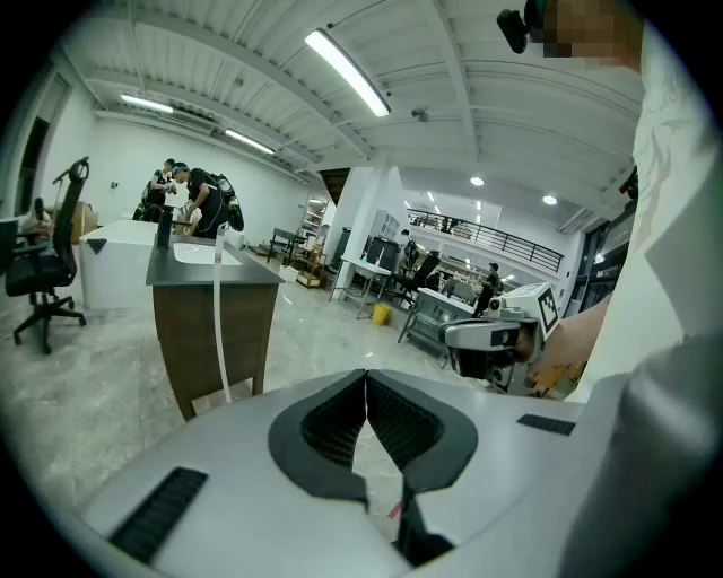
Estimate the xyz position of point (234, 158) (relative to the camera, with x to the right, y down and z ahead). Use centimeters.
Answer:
(-317.1, -319.4, 302.1)

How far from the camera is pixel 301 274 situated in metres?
3.15

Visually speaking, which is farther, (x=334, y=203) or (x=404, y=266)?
(x=334, y=203)

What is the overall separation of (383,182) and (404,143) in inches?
28.99

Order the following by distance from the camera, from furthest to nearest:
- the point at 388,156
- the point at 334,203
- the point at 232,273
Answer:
the point at 334,203 → the point at 388,156 → the point at 232,273

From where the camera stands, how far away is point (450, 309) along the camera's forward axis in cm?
181.4

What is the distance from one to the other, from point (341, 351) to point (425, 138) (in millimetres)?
3016

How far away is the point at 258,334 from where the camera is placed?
0.69 m

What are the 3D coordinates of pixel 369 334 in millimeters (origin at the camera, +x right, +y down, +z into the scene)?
(94, 601, 2099)

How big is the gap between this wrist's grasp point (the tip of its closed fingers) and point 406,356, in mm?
1968

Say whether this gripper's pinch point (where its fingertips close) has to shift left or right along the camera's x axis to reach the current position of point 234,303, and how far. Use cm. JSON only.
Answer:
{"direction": "left", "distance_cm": 47.5}

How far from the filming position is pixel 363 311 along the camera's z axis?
2.75 meters

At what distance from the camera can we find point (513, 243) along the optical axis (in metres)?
5.26

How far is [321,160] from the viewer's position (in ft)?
11.64

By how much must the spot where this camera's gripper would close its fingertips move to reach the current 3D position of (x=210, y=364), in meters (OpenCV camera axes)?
(-0.612, 0.254, 0.401)

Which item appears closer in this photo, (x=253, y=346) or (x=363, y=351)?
(x=253, y=346)

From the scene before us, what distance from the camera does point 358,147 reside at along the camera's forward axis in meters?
2.45

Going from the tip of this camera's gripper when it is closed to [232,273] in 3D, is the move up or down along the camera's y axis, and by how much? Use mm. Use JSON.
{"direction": "up", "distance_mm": 101}

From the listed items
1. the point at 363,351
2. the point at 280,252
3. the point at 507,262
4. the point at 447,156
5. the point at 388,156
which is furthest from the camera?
the point at 507,262

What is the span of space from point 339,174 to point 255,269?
407.2cm

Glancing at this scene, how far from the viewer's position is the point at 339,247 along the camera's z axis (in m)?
3.47

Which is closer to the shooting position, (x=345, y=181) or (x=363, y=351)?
(x=363, y=351)

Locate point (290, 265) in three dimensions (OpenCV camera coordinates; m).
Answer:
(-1.471, -0.440, 3.338)

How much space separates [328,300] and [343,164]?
2.81m

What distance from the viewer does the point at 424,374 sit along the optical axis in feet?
5.31

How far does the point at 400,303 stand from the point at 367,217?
5.318 feet

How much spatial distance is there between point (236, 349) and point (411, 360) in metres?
1.72
